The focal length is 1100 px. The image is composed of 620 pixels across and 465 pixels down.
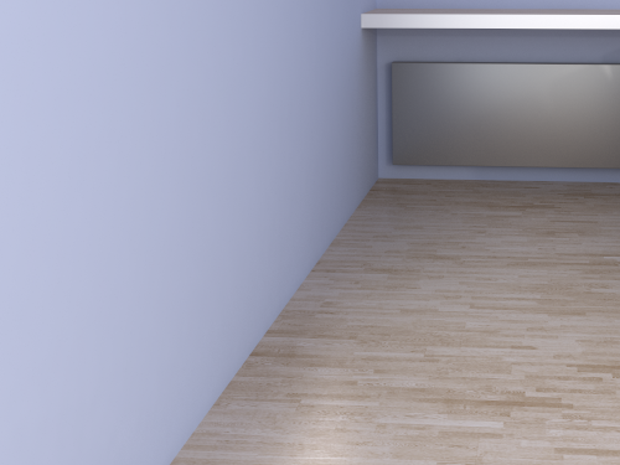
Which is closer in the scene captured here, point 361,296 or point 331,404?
point 331,404

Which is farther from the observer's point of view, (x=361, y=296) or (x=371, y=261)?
(x=371, y=261)

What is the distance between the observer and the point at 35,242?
6.02ft

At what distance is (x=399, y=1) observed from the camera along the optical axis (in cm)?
524

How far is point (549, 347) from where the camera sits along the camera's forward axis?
3.12 m

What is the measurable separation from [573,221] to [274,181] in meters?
1.66

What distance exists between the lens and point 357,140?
4838 mm

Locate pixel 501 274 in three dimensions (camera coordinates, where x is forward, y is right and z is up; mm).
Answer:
(3820, 669, -149)

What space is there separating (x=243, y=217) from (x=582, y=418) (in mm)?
1052

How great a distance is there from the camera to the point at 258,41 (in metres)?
3.14

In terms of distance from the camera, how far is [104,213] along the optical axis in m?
2.11

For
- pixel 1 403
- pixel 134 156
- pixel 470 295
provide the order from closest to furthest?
pixel 1 403
pixel 134 156
pixel 470 295

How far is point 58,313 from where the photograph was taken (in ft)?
6.34

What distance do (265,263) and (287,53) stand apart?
0.68 m

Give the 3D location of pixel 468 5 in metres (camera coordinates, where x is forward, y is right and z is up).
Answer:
(5.17, 0.75, 1.09)

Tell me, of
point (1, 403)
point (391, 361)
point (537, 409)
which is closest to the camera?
point (1, 403)

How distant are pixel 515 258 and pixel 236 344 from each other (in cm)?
138

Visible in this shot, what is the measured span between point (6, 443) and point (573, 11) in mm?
3739

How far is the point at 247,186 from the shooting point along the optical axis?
3077 millimetres

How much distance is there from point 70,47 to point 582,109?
361 cm

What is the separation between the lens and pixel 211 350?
2803 mm

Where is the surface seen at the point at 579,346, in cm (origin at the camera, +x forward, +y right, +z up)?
(312, 77, -33)

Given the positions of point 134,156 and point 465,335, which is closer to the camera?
point 134,156
